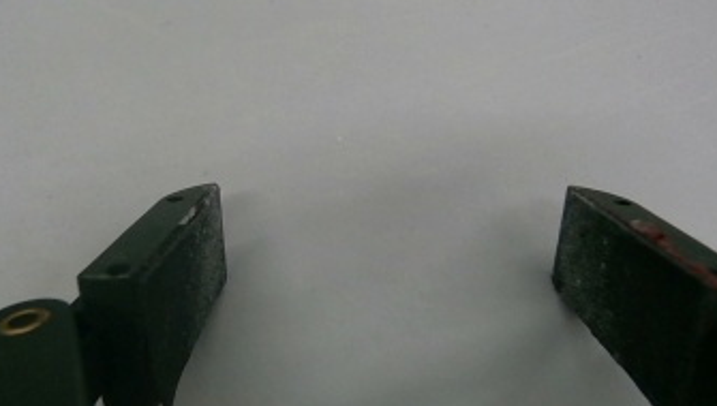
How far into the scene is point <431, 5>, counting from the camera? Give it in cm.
15.3 cm
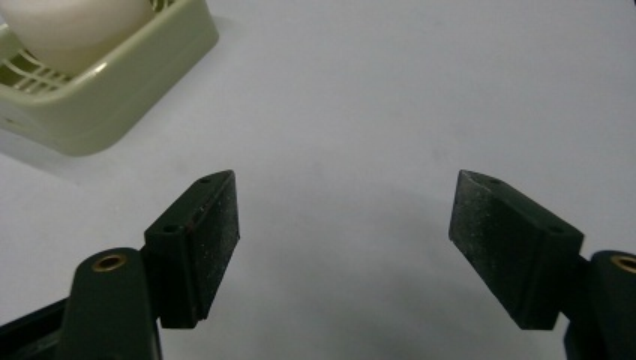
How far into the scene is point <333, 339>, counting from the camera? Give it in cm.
11.0 cm
